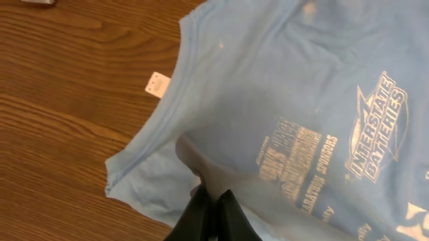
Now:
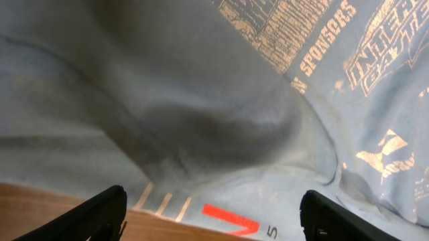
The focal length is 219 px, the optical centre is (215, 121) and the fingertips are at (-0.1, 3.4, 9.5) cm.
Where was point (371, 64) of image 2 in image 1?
[364, 162]
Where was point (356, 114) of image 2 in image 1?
[374, 195]
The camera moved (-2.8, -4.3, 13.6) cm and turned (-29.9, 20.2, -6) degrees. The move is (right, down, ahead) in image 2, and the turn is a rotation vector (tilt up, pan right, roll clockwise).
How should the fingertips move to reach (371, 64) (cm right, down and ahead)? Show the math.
Match in image 1: (364, 162)
Lens distortion: small
Without the rotation = (364, 162) rotated by (29.9, -20.2, 6) degrees = (272, 56)
Parallax in x = 272 - 371 = -99 px
Pixels from centre = 272 - 215 = 57 px
Depth = (focal length * move right - pixels from centre * move ahead) / parallax = (219 * (-2.8) - 57 * 13.6) / (-99) = (-613.2 - 775.2) / (-99) = -1388.4 / (-99) = 14.0 cm
Right of the camera ≈ 10.2 cm
Down from the camera ≈ -3.7 cm
From the fingertips = (right, down, depth) - fingertips = (10.2, -3.7, 14.0) - (-0.1, 3.4, 9.5) = (10.3, -7.1, 4.5) cm
Between the fingers? no
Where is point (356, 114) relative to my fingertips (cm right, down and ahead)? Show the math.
Match in image 1: (374, 195)
Lens distortion: small
Without the rotation = (374, 195) rotated by (29.9, -20.2, 6) degrees = (271, 84)
Parallax in x = 271 - 356 = -85 px
Pixels from centre = 271 - 215 = 56 px
Depth = (focal length * move right - pixels from centre * move ahead) / parallax = (219 * (-2.8) - 56 * 13.6) / (-85) = (-613.2 - 761.6) / (-85) = -1374.8 / (-85) = 16.2 cm
Right of the camera ≈ 10.6 cm
Down from the camera ≈ -0.5 cm
From the fingertips = (right, down, depth) - fingertips = (10.6, -0.5, 16.2) - (-0.1, 3.4, 9.5) = (10.7, -3.9, 6.7) cm
Between the fingers? no
